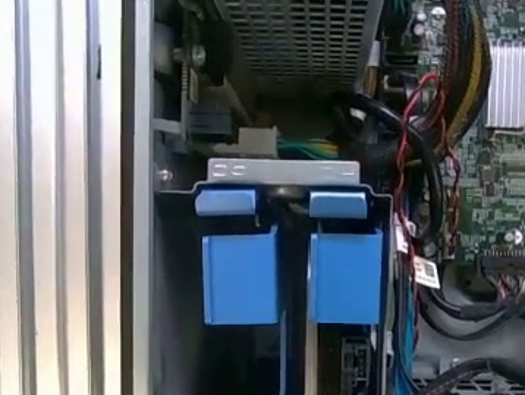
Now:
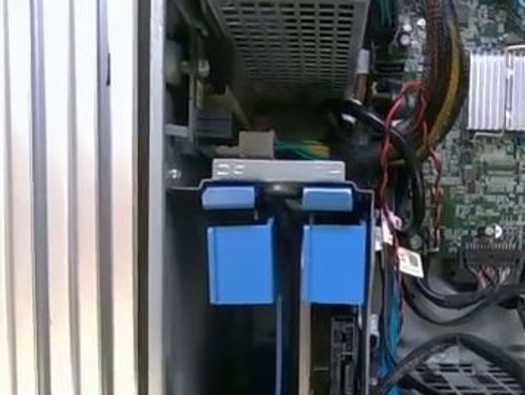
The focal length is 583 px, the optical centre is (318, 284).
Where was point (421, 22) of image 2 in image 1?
[436, 11]
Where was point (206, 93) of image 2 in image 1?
[201, 84]
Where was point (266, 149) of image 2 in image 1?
[268, 147]
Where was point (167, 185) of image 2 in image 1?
[156, 188]
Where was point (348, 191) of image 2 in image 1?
[362, 196]
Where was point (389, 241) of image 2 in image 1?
[404, 249]
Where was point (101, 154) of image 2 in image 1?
[91, 153]
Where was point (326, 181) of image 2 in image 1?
[337, 184]
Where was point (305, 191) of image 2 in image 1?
[313, 195]
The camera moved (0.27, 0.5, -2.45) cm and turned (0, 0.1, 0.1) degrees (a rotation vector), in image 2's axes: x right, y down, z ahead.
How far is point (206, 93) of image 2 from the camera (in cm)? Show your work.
Match in image 1: (201, 84)
Lens distortion: small
With the camera's turn undone = (201, 84) rotated by (0, -0.1, -0.1) degrees = (200, 84)
Parallax in y = 84 - 93 = -9 px, too small to triangulate
Estimated depth ~ 21.7 cm
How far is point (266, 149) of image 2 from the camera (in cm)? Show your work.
Match in image 1: (268, 147)
Lens distortion: small
With the camera's turn undone = (268, 147) rotated by (0, -0.1, -0.1) degrees = (267, 147)
Parallax in y = 147 - 149 = -2 px, too small to triangulate
Estimated depth ~ 24.4 cm
